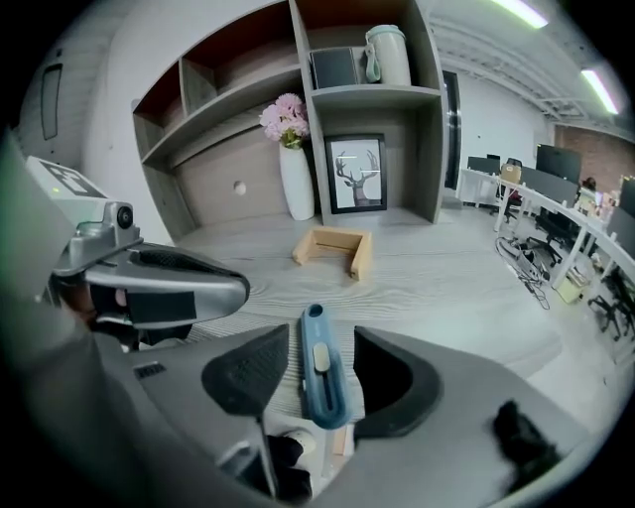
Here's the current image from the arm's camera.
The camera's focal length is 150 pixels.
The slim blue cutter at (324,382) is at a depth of 0.09 m.
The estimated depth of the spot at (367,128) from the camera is 0.31 m.
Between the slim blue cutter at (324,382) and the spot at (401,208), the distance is 0.44 m.
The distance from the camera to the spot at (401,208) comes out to 0.39 m.
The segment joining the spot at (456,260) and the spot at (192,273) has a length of 0.31 m.
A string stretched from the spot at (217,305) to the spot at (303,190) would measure 0.33 m.
